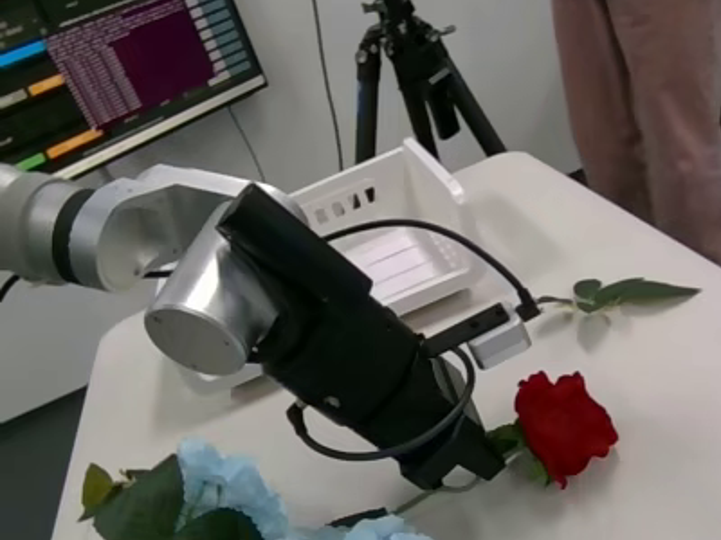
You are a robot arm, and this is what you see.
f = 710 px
the tripod at pixel x=431, y=90 depth estimate (metres): 1.210
distance camera to the red rose at pixel x=563, y=425 (metres): 0.521
the red rose at pixel x=563, y=425 width across (metres): 0.058
